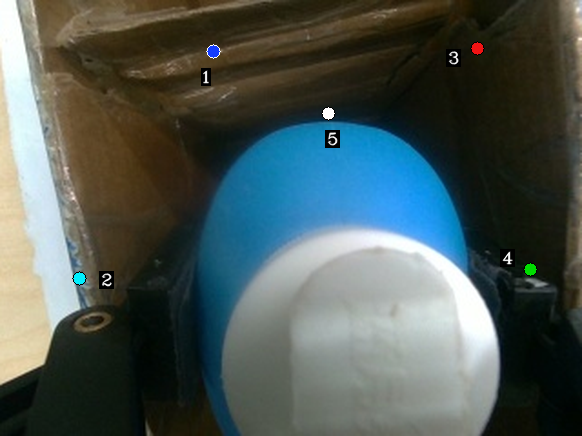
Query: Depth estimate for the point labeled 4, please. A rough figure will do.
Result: 8 centimeters
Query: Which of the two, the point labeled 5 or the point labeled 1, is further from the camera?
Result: The point labeled 5
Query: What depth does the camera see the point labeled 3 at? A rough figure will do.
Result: 10 centimeters
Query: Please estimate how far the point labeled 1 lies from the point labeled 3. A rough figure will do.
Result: 7 centimeters
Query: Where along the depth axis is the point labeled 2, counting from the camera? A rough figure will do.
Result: 8 centimeters
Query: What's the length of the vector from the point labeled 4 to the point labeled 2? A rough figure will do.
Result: 9 centimeters
